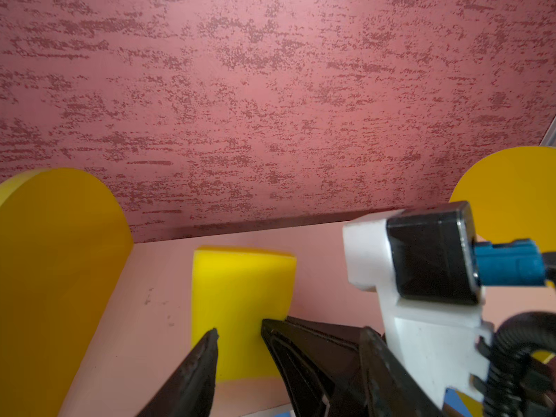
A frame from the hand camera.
Input: Estimate the distance that separates the spot at (x=514, y=375) and the spot at (x=549, y=14).
[A] 282.3 centimetres [B] 130.8 centimetres [C] 609.1 centimetres [D] 60.6 centimetres
Output: [D] 60.6 centimetres
Input: Estimate the distance that separates the spot at (x=401, y=323) and the spot at (x=129, y=213).
[A] 25.6 centimetres [B] 45.4 centimetres
Output: [B] 45.4 centimetres
Input: Estimate the distance that separates the spot at (x=164, y=324) and the spot at (x=318, y=242).
[A] 5.9 centimetres [B] 19.8 centimetres [C] 13.2 centimetres [D] 8.9 centimetres
Output: [B] 19.8 centimetres
